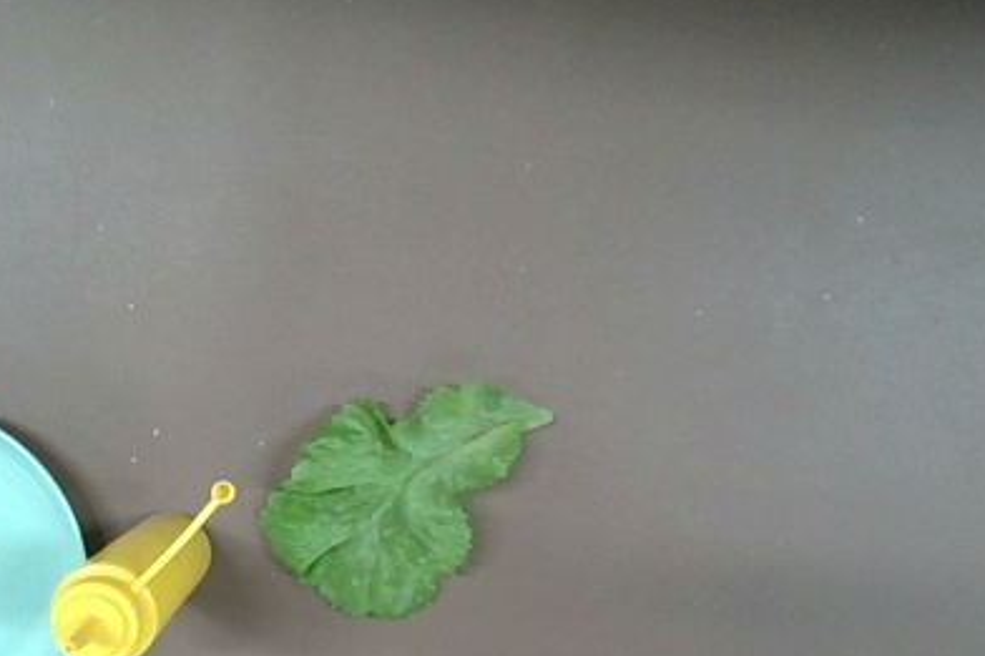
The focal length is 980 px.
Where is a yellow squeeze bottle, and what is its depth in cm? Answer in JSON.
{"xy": [116, 601], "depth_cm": 41.7}
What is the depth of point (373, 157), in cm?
53.8
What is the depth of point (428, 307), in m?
0.55
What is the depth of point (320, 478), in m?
0.54
